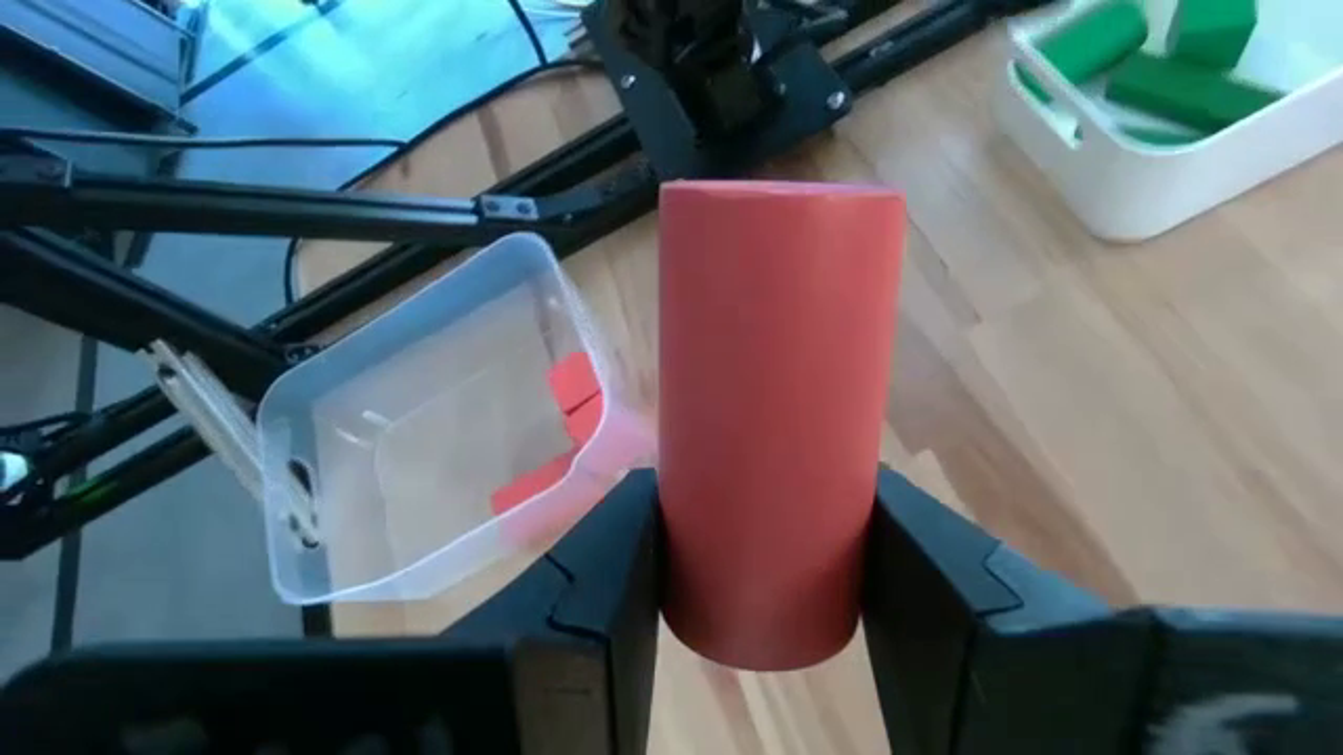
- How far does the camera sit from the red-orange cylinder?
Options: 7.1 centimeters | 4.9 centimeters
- 7.1 centimeters
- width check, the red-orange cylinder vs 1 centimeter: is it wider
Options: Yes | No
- Yes
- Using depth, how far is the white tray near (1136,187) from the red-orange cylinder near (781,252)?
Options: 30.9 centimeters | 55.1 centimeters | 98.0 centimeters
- 30.9 centimeters
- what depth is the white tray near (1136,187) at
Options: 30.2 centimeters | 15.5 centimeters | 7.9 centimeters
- 30.2 centimeters
